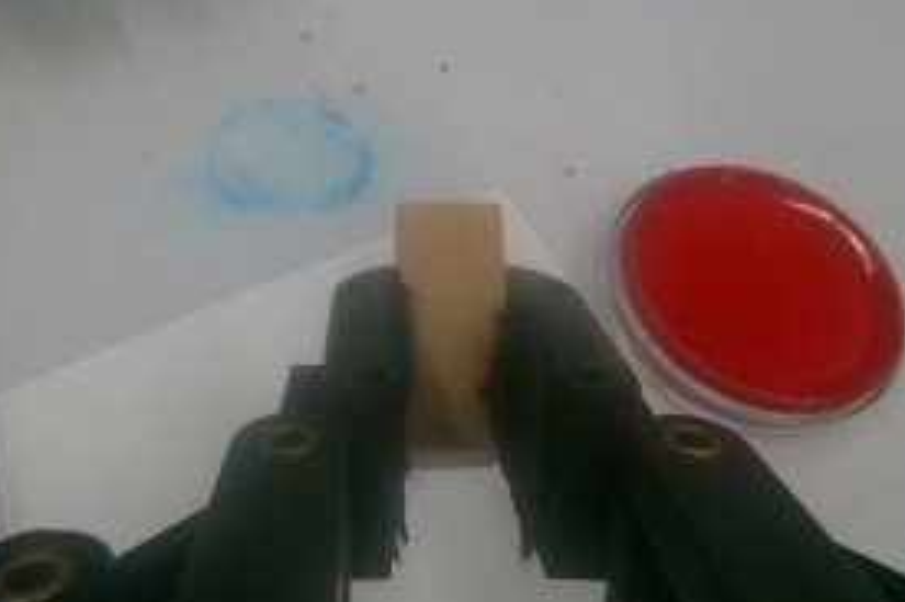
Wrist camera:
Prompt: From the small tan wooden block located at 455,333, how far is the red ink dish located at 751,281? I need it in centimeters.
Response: Estimated: 12.2 centimeters.

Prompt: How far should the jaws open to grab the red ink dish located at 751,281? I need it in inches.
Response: Somewhere near 3.1 inches.

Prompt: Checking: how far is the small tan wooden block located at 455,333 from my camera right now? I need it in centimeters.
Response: It's roughly 10.5 centimeters from the lens.

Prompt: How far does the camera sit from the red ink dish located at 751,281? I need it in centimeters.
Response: I'd estimate 19.0 centimeters.

